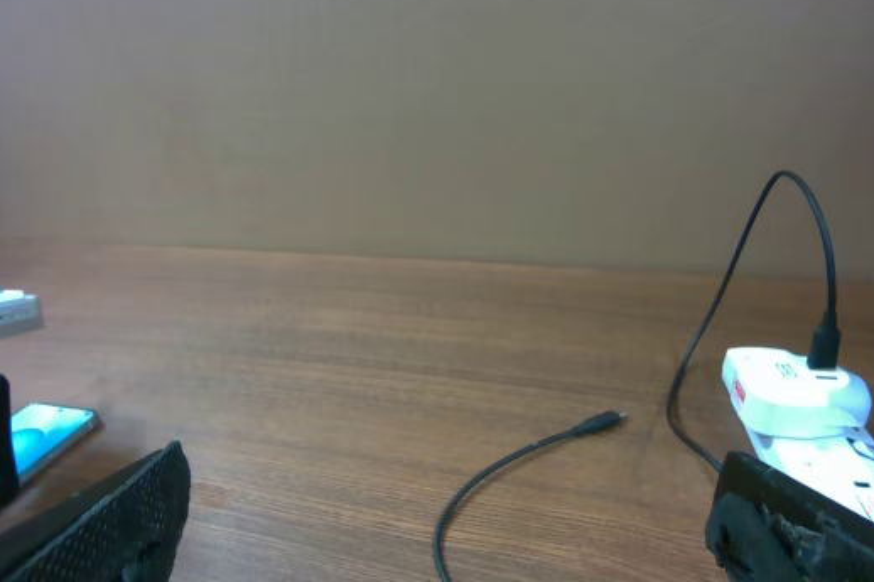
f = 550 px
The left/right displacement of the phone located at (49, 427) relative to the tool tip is 29.2 centimeters left.
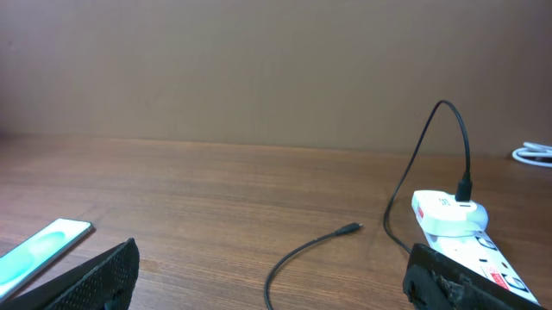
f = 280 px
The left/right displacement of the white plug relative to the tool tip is 19.7 centimeters right.
